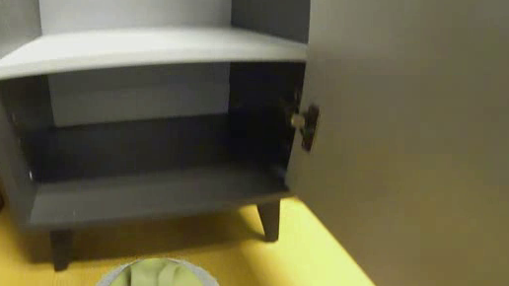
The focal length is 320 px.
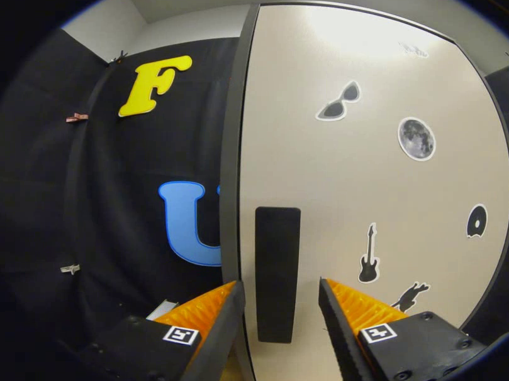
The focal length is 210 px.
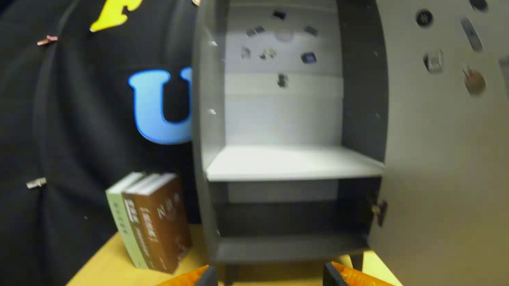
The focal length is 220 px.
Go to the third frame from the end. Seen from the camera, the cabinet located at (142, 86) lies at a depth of 55.0 cm.
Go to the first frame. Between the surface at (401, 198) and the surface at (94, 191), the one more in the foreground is the surface at (401, 198).
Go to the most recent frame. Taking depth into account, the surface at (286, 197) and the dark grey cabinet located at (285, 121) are 27.3 cm apart.
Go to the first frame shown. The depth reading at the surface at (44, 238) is 41.7 cm.
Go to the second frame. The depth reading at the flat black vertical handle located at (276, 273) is 14.9 cm.
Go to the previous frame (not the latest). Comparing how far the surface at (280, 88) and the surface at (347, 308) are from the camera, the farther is the surface at (280, 88).
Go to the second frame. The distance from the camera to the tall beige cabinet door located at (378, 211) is 14.5 cm.
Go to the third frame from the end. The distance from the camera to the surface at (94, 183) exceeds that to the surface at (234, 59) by 4.9 cm.
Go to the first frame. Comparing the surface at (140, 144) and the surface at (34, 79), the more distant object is the surface at (140, 144).
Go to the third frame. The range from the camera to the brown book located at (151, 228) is 44.7 cm.
